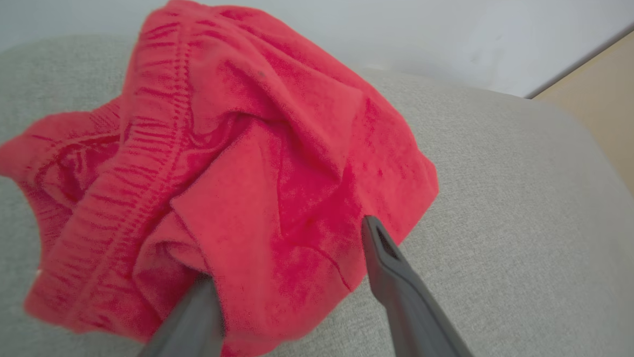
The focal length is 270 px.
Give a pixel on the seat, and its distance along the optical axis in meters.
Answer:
(508, 233), 0.188 meters

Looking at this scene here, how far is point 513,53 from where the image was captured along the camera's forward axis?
0.57 m

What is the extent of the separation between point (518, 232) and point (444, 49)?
0.47 meters

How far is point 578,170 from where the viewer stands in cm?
29.3

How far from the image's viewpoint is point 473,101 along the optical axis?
10.92 inches

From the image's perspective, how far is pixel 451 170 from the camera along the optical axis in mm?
200

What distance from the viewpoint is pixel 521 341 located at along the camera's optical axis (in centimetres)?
14.7

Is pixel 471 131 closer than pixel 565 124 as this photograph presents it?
Yes

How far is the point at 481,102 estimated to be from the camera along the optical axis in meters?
0.28

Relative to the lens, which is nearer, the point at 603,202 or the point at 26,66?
the point at 26,66

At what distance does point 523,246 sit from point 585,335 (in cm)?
7.5

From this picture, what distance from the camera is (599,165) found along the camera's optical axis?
33.0cm

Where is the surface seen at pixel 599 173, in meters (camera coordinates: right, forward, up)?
(0.349, 0.315, 0.007)

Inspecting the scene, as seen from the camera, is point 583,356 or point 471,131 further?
point 471,131

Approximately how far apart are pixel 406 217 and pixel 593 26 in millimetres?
733

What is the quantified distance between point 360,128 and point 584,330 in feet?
0.72

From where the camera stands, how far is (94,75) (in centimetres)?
15.6

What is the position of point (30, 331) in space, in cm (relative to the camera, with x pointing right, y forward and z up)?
(-11.7, 9.4, -6.2)
